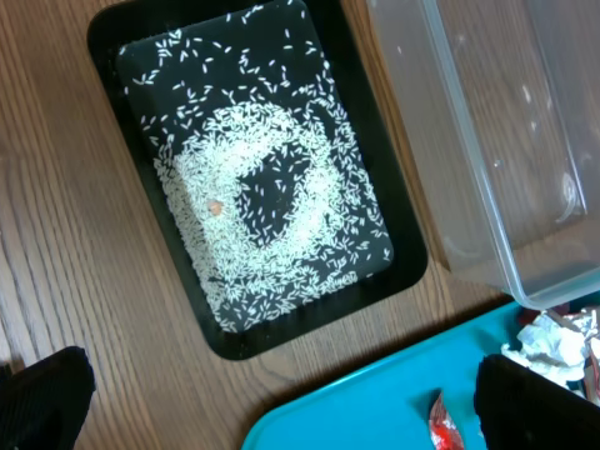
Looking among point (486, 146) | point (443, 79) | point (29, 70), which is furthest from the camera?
point (486, 146)

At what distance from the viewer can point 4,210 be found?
0.297m

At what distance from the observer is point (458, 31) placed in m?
0.379

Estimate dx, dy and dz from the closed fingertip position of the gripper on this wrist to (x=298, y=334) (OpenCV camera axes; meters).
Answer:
(0.003, 0.054, 0.231)

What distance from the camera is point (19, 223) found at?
0.300m

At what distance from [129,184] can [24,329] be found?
0.137 meters

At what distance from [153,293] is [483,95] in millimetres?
345

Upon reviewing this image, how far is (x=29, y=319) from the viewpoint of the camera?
30.2cm

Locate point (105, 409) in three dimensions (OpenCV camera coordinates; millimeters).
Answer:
(-155, 147, 316)

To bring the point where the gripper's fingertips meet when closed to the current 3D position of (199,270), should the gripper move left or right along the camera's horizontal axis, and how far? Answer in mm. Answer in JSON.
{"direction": "left", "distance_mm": 78}

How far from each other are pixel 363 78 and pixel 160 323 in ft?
0.847

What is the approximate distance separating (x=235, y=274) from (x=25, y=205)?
169 mm

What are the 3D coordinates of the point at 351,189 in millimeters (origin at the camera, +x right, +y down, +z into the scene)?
(45, -31, 356)

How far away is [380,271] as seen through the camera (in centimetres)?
36.4

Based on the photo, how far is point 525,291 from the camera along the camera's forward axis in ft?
1.009

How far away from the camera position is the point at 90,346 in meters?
0.313

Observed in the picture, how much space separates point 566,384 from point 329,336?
0.220 metres

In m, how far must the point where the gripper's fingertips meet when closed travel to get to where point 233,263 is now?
0.244

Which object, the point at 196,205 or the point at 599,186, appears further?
the point at 599,186

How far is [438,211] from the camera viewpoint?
0.366 meters

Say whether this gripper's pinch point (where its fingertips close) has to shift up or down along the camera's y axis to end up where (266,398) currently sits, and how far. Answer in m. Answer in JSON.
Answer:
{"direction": "down", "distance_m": 0.114}

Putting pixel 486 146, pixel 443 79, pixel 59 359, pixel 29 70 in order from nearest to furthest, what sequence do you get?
pixel 59 359, pixel 443 79, pixel 29 70, pixel 486 146

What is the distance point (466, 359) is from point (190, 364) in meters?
0.252

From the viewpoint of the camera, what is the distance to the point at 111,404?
31.7 centimetres

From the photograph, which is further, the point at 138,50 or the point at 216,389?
the point at 216,389

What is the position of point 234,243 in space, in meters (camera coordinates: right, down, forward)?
(-0.054, 0.015, 0.334)

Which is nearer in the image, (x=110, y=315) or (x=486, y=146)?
(x=110, y=315)
